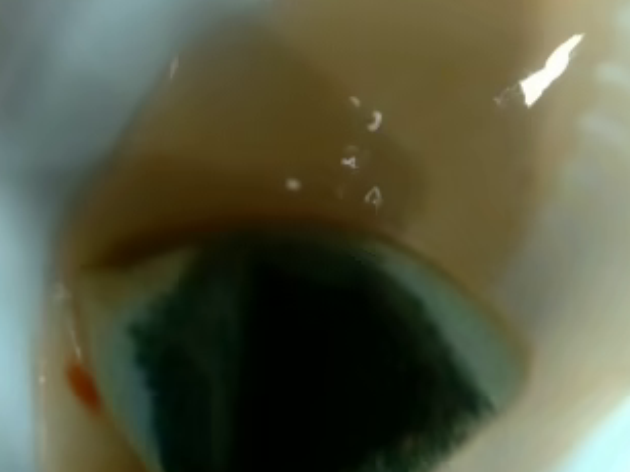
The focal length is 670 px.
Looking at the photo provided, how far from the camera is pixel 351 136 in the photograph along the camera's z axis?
10.5 cm

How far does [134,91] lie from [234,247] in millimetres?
27

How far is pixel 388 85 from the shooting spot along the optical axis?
0.104 metres

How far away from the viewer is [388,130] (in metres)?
0.108

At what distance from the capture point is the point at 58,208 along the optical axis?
0.088 metres

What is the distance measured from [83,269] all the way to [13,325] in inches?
0.49

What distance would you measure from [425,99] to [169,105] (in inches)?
1.63

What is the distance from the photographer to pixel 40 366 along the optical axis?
9.3 cm

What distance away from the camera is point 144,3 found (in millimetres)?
82

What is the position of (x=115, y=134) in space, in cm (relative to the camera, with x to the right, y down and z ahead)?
(-2.7, -1.4, 8.8)

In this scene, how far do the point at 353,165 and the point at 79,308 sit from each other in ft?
0.156

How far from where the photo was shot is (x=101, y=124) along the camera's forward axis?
0.087m

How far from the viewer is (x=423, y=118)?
0.109 meters

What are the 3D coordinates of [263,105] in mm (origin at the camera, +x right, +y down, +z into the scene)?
(-8, -19, 97)

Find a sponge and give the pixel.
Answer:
(294, 364)
